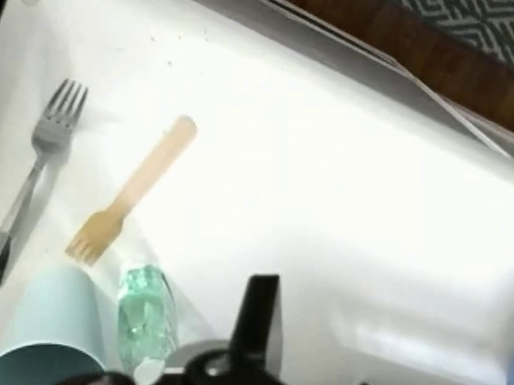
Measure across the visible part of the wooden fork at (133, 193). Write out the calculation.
Physical size ≈ 15.6 cm
Edges: (75, 259), (195, 123)
Size in the image = √((195 - 75)² + (259 - 123)²) = 181 px
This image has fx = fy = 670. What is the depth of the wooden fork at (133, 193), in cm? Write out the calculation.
Distance from the camera = focal length · physical size / size in the image = 670 · 15.6 / 181 = 57.7 cm
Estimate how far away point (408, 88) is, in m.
1.126
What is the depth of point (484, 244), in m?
0.682
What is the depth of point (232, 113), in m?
0.549
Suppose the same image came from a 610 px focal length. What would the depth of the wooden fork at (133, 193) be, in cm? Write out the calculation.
Distance from the camera = focal length · physical size / size in the image = 610 · 15.6 / 181 = 52.6 cm
